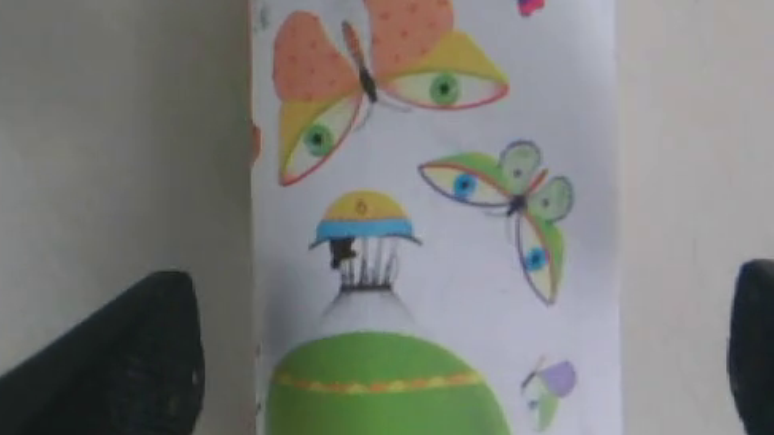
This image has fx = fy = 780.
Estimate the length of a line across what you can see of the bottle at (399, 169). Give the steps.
Physical span ≈ 5.9 cm
Edges: (252, 172), (617, 167)
Span in the image = √((617 − 252)² + (172 − 167)²) = 365 px
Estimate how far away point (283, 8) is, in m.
0.119
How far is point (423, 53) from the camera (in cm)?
11.4
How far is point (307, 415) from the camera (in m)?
0.114
